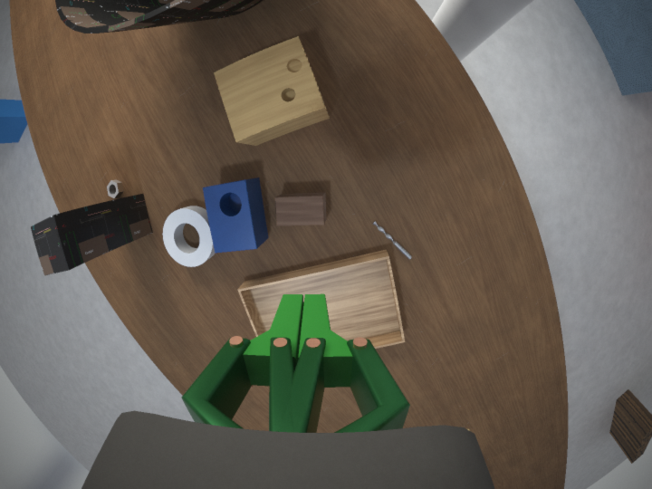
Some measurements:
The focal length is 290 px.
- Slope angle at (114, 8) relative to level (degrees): 64
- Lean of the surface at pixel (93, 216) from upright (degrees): 0
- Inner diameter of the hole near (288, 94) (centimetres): 1
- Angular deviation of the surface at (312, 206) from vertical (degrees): 90
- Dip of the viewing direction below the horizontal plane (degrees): 74
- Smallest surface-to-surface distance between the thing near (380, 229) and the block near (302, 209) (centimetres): 4
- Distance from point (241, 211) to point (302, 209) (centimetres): 5
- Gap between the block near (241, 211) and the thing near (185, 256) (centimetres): 1
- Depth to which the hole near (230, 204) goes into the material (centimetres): 2
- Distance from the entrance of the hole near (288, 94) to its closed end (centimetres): 1
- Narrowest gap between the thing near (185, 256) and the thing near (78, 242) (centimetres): 3
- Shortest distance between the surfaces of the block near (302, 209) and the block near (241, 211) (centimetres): 2
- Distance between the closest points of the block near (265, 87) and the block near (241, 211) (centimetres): 3
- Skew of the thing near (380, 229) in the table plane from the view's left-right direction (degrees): 42
